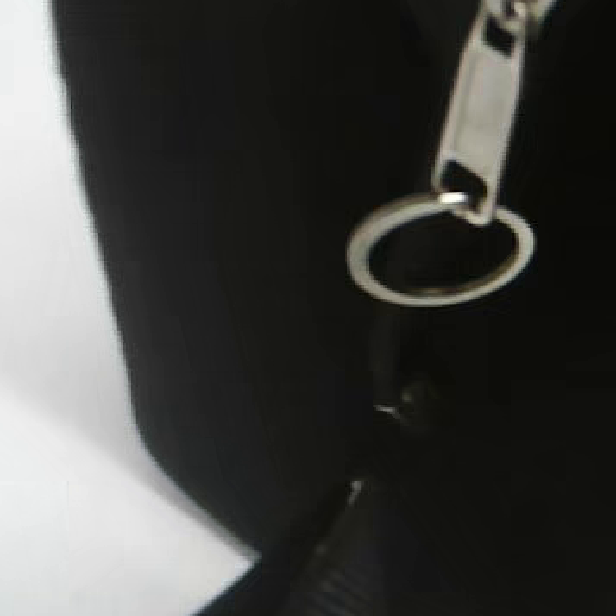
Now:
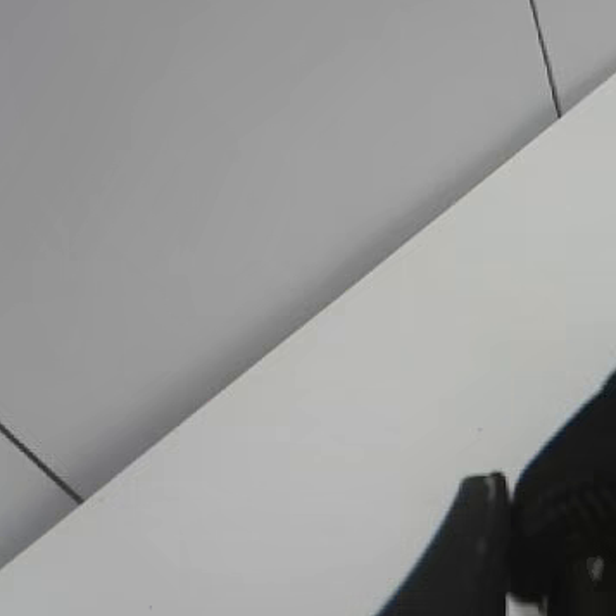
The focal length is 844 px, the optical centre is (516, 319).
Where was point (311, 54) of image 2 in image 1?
out of view
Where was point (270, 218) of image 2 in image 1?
out of view
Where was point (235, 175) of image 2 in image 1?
out of view
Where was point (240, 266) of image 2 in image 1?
out of view
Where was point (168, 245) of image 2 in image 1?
out of view
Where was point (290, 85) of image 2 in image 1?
out of view
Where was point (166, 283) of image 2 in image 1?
out of view
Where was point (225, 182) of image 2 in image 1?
out of view
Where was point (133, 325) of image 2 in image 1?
out of view
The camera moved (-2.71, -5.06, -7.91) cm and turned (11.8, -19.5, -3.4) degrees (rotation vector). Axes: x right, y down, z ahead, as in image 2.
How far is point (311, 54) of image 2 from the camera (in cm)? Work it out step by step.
In image 1: out of view, so can't triangulate
Depth ≈ 40.0 cm
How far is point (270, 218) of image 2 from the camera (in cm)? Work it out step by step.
In image 1: out of view, so can't triangulate
Depth ≈ 41.8 cm
